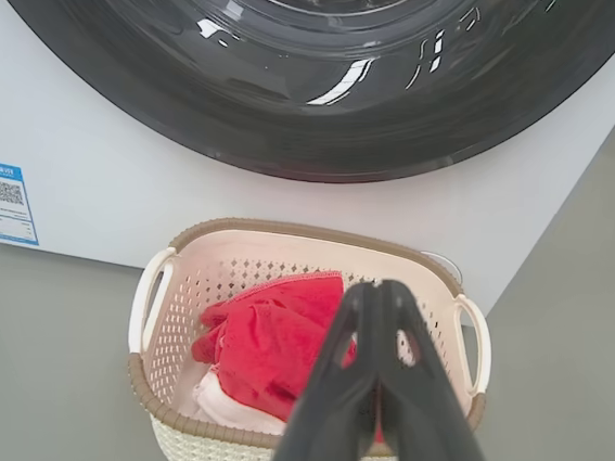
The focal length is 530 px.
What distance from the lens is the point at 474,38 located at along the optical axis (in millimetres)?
368

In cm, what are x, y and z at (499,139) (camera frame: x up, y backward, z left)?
(7.2, -40.1, -15.3)

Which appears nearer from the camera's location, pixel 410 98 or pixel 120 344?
pixel 410 98

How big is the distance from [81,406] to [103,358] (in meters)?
0.05

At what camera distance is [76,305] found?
582 mm

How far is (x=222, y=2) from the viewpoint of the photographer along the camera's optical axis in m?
0.42

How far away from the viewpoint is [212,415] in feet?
1.33

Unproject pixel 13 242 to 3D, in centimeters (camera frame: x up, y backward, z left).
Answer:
(-1.2, -59.2, 30.5)

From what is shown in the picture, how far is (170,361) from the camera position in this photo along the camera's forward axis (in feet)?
1.50

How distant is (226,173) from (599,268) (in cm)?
60.6

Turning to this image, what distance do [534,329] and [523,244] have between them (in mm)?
192

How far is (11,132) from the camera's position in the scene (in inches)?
19.46

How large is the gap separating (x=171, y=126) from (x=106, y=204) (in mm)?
151

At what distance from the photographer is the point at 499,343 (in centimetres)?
63.4

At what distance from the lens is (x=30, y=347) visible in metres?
0.54

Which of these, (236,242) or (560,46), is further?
(236,242)

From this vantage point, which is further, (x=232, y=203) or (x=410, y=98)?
(x=232, y=203)

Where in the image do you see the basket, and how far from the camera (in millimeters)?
[193, 438], 380 millimeters
